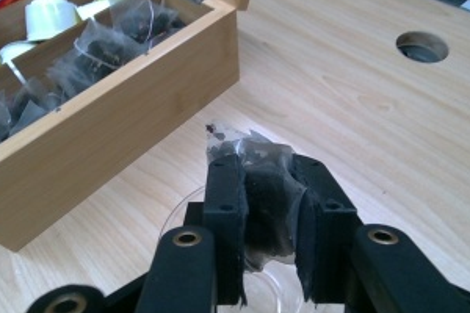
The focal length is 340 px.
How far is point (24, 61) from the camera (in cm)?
24.3
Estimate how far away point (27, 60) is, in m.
0.24
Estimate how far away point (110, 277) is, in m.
0.22
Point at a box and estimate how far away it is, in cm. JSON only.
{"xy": [16, 188], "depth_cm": 20.7}
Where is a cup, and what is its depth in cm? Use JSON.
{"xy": [50, 16], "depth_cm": 27.4}
